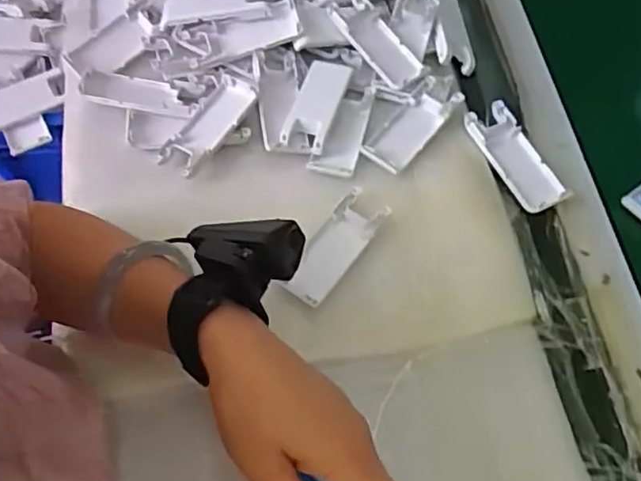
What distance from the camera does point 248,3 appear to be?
53.5 centimetres

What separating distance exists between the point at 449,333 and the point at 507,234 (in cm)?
10.5

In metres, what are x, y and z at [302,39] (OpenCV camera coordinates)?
(-0.016, -0.178, 0.539)

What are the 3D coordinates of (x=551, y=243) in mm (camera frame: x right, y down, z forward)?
(186, 3, 498)

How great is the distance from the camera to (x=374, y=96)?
0.547 meters

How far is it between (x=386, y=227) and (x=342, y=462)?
21.7 cm

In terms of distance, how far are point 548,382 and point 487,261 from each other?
98 mm

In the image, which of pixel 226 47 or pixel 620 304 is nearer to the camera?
pixel 620 304

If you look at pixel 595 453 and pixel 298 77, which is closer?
pixel 595 453

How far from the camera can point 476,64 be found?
0.593 metres

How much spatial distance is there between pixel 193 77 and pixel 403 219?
9.07 inches

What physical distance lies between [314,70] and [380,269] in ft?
0.683

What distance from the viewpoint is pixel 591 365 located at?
44.7 cm

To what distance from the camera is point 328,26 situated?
0.538m

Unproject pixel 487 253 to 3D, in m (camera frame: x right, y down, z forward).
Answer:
(0.129, 0.010, 0.475)

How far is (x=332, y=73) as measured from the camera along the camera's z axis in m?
0.553

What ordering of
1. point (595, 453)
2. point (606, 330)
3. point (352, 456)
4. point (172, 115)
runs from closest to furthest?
point (352, 456) → point (595, 453) → point (606, 330) → point (172, 115)

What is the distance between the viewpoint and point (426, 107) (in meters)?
0.537

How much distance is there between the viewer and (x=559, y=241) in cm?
50.0

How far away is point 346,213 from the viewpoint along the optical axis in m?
0.476

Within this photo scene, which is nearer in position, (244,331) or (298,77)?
(244,331)

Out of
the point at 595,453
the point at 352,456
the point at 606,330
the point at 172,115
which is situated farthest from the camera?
the point at 172,115
